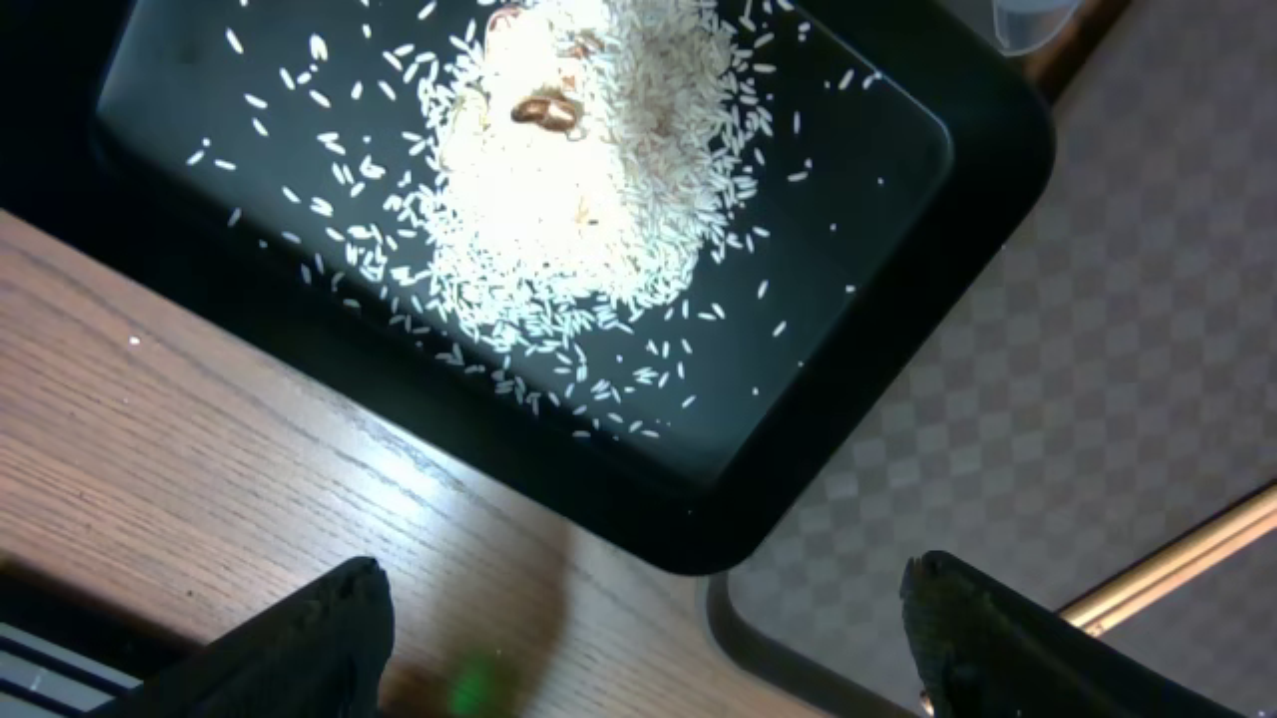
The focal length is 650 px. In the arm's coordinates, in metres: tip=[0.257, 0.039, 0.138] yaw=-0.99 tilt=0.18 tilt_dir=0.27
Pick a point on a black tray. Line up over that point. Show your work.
Black tray: at (685, 495)
Spot straight below the gripper: (619, 338)
Offset right in the picture ≈ 0.025 m
Offset up in the picture ≈ -0.063 m
Picture right, in the arm's axes = (cos(yaw), sin(yaw)) = (cos(-0.99), sin(-0.99)) = (0.549, -0.836)
Picture up, in the arm's axes = (-sin(yaw), cos(yaw)) = (0.836, 0.549)
Move = offset right * picture right + offset up * picture up = 0.025 * (0.549, -0.836) + (-0.063) * (0.836, 0.549) = (-0.039, -0.055) m
Goal = tip + move = (0.257, 0.039) + (-0.039, -0.055) = (0.218, -0.016) m
Distance to move = sqrt((-0.039)^2 + (-0.055)^2) = 0.067 m
Lined up before moving (within 0.02 m)? 0.067 >= 0.02, so no
